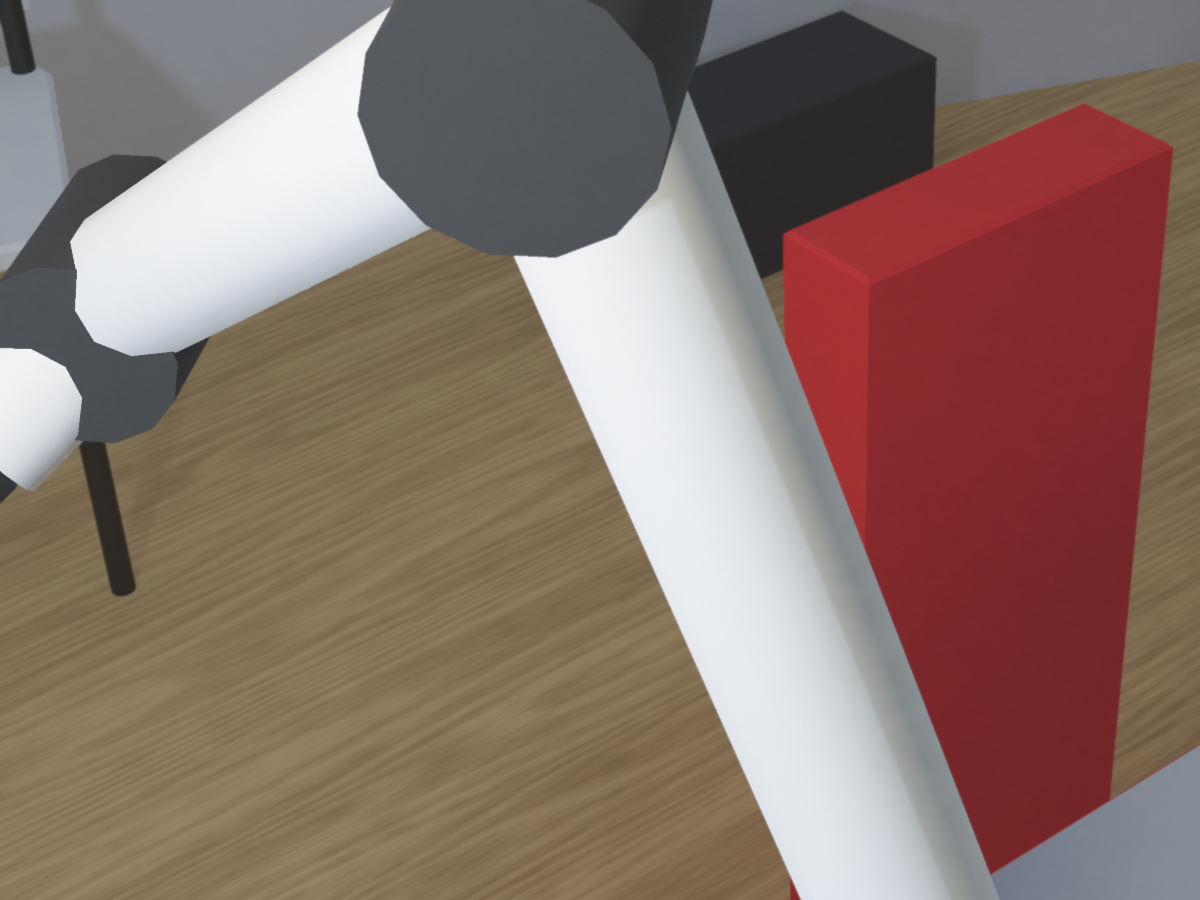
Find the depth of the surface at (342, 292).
Close to 3.14 meters.
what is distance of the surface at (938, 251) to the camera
1.72 meters, roughly.
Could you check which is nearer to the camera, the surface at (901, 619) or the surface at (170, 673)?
Should be the surface at (901, 619).
